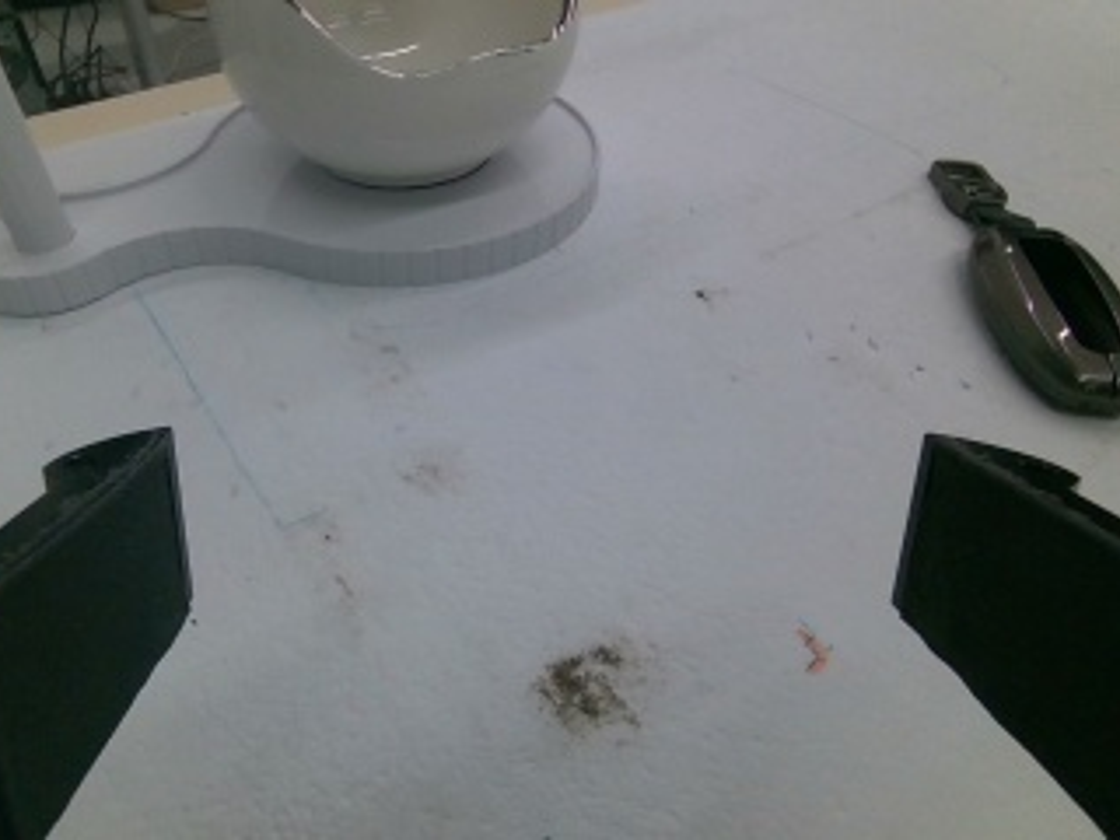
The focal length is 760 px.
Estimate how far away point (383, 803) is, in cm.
15.3
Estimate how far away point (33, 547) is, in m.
0.065
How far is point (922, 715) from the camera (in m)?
0.166
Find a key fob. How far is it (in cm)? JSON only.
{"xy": [1062, 316], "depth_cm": 24.1}
